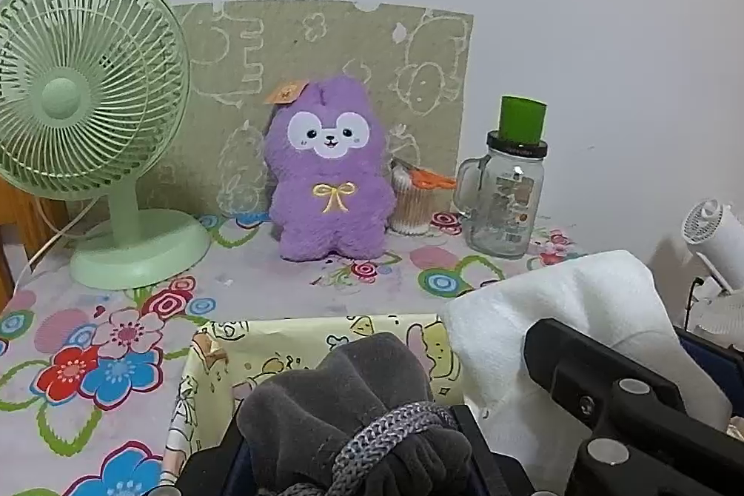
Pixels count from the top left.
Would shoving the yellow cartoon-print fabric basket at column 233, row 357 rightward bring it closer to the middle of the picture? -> yes
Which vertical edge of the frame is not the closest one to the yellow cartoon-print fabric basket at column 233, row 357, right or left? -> right
